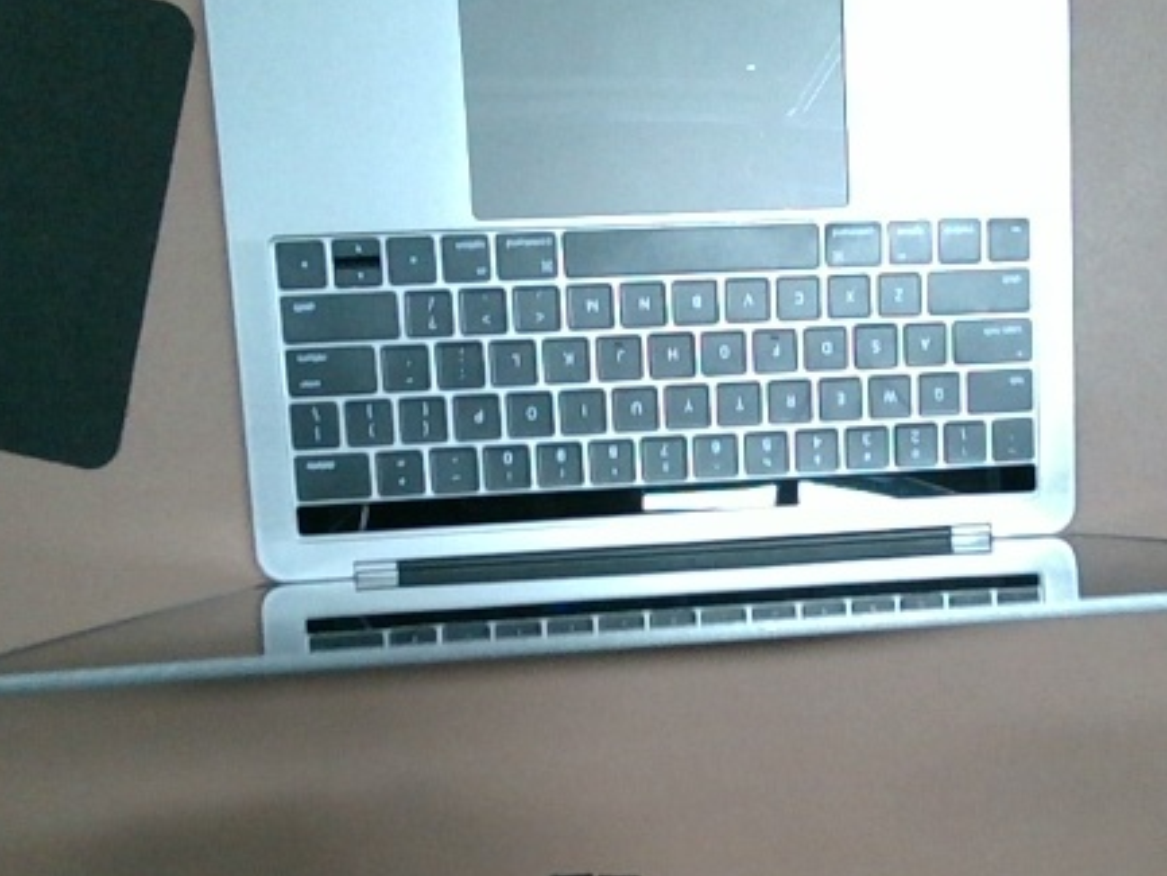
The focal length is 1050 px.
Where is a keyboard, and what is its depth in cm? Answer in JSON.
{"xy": [510, 359], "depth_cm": 36.8}
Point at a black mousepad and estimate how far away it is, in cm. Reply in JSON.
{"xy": [25, 82], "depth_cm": 34.8}
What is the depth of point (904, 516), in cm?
38.9
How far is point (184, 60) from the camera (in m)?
0.353
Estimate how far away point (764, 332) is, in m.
0.375
